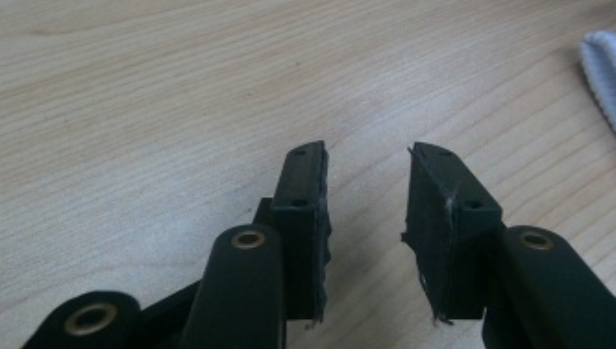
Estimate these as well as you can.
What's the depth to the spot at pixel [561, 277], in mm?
59 mm
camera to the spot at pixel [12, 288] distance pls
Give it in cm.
11.9 cm
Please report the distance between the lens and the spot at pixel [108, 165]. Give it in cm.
13.5 cm
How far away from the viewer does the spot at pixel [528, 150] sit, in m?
0.137 m
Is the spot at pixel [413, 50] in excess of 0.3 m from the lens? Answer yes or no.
no
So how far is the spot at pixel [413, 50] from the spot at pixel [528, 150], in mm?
57 mm
